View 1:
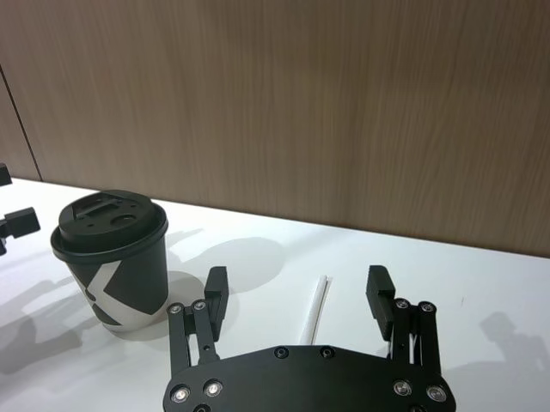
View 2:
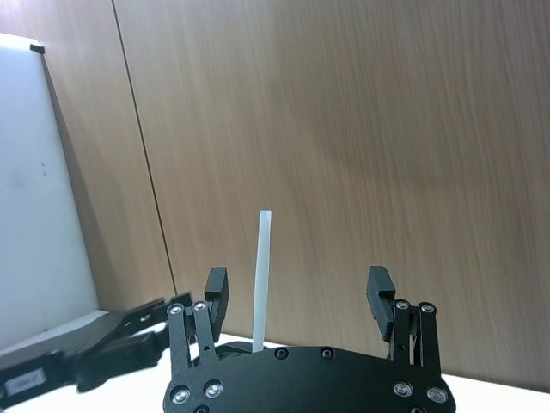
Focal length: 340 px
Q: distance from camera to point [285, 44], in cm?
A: 35.8 cm
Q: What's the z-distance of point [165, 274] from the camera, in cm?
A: 57.9 cm
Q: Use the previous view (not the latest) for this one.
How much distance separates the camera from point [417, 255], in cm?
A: 37.3 cm
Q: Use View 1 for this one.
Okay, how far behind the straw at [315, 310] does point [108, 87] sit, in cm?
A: 11.9 cm
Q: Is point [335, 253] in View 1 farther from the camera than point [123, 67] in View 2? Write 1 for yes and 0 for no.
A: 0
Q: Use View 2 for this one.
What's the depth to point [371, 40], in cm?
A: 30.5 cm
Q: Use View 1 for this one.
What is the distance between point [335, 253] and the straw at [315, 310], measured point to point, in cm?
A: 9.4 cm
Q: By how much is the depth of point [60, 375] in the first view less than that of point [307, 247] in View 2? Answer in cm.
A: 14.2 cm
